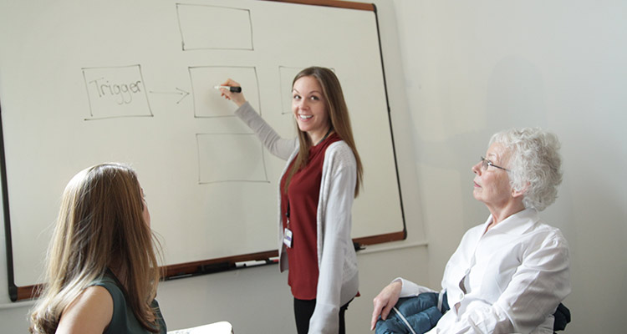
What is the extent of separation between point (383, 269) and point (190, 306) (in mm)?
1076

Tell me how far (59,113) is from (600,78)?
211 cm

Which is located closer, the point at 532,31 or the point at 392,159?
the point at 532,31

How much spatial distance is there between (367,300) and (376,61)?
4.58ft

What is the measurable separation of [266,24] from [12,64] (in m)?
1.13

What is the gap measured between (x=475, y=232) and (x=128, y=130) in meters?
1.50

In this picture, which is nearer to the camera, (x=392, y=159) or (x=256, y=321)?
(x=256, y=321)

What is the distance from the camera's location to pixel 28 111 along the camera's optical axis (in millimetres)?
1624

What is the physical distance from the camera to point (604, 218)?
4.82 ft

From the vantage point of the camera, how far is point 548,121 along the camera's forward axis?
64.5 inches

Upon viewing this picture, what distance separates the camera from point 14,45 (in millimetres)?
1626

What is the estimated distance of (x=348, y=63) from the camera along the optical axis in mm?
2303

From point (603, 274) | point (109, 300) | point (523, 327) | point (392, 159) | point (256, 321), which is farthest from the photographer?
point (392, 159)

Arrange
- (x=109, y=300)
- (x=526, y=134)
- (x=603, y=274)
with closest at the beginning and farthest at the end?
(x=109, y=300)
(x=526, y=134)
(x=603, y=274)

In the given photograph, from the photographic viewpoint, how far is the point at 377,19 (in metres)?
2.43

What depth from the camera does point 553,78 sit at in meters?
1.60

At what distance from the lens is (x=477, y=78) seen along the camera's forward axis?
2021 mm

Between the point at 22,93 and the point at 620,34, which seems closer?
the point at 620,34

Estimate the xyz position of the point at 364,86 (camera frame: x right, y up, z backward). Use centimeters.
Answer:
(30, 47, -234)

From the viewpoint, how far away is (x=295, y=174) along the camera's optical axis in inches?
63.2

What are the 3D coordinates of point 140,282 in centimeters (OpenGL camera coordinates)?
(-40, -27, -92)

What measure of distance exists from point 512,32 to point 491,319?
1319 mm

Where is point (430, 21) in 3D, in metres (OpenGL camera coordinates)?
(0.68, 0.85, -2.32)
